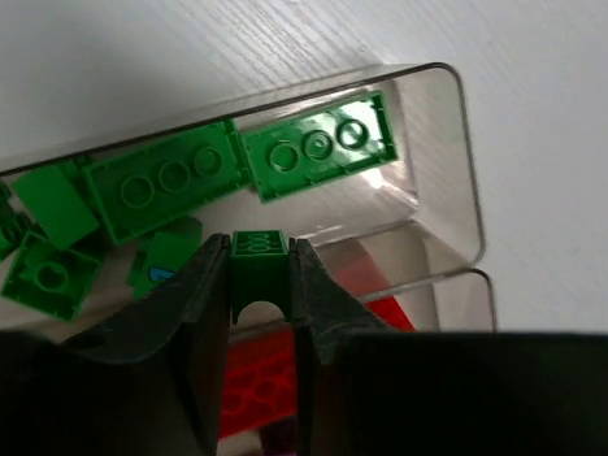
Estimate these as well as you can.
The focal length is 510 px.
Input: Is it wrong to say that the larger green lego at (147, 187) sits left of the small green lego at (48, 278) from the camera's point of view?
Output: Yes
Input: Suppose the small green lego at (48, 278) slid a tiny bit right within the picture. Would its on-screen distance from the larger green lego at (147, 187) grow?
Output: No
